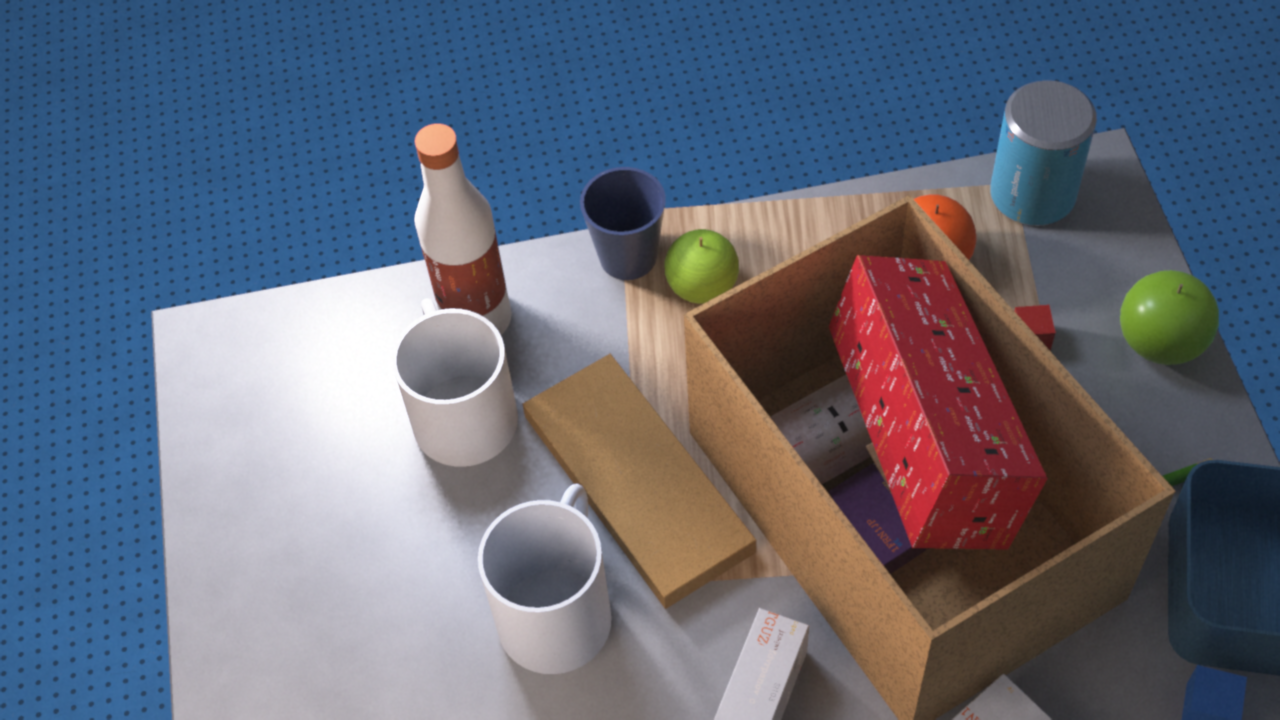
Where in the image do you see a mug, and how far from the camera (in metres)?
(547,574), 1.324 metres

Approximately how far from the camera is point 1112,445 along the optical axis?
1.188 m

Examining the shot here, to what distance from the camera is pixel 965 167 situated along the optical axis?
152.3 cm

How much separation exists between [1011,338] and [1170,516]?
0.683 ft

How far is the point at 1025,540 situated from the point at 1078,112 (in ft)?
1.172

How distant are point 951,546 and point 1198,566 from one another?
0.846 feet

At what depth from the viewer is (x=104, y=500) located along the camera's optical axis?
7.368 feet

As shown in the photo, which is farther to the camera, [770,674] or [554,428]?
[554,428]

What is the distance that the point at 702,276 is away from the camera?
55.67 inches

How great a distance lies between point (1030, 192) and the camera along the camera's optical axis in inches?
56.86

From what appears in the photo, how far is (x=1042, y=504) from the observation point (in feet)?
4.383

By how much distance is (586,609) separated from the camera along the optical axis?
4.002 ft

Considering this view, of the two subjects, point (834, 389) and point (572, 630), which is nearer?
point (572, 630)

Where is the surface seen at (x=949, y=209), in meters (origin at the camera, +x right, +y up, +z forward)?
(0.255, 0.124, 1.418)

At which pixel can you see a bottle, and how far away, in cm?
(458,233), 132.4 cm

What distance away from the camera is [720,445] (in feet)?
4.350

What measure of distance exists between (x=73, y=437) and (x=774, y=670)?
137.7cm

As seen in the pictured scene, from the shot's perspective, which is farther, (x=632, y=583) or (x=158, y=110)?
(x=158, y=110)

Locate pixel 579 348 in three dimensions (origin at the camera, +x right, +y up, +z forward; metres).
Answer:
(-0.051, 0.010, 1.440)
